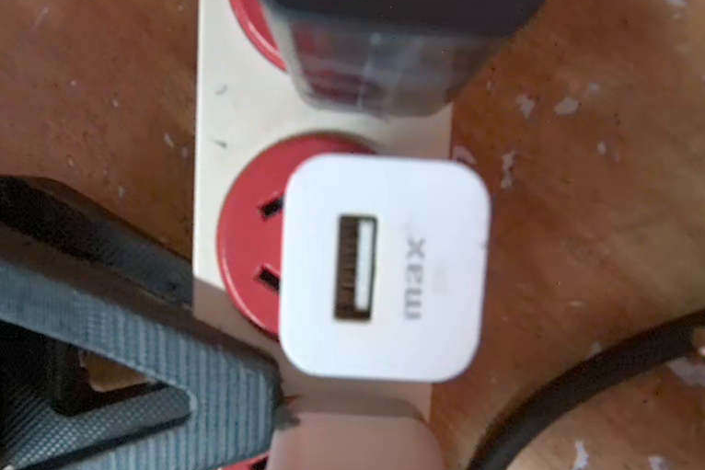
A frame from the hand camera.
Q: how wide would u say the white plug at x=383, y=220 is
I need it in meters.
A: 0.027
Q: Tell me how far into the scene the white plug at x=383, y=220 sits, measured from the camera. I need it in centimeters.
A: 8.0
